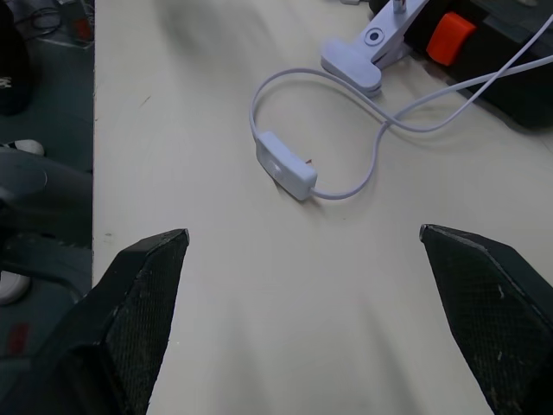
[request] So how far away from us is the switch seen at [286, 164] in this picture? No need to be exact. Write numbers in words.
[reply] Twenty-four centimetres.
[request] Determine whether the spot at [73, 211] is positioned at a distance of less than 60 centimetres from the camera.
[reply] Yes.
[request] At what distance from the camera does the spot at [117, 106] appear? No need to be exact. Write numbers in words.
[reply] Thirty centimetres.
